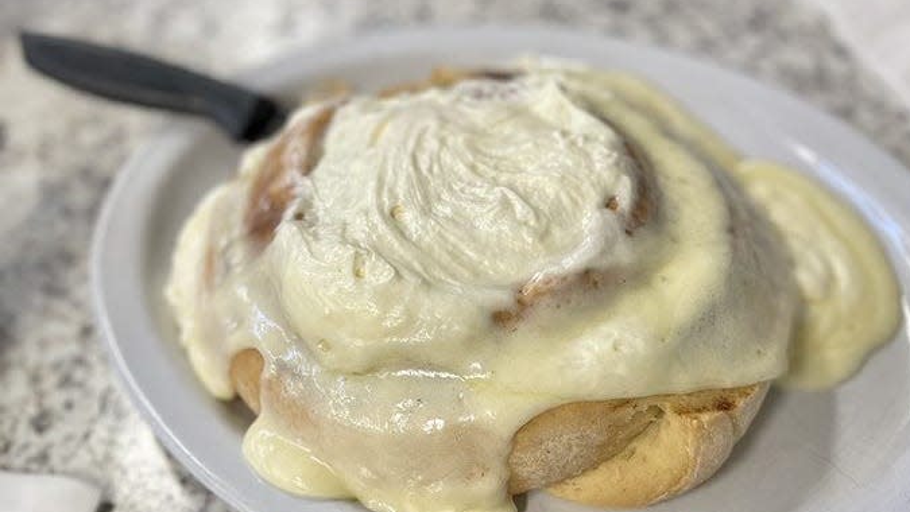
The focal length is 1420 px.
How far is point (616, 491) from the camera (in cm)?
39.4
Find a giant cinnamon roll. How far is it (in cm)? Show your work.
Location: (512, 295)
Endpoints: (173, 306), (890, 284)
Apparent size = sqrt((890 - 173)^2 + (306 - 284)^2) = 717 px
True size ≈ 19.9 cm
Distance = focal length * true size / apparent size = 1420 * 19.9 / 717 = 39.4 cm
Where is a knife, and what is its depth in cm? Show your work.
Location: (153, 85)
Endpoints: (23, 45), (282, 123)
Apparent size = sqrt((282 - 23)^2 + (123 - 45)^2) = 270 px
True size ≈ 9.5 cm
Distance = focal length * true size / apparent size = 1420 * 9.5 / 270 = 50.0 cm
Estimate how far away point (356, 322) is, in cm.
37.9
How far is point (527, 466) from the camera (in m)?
0.386
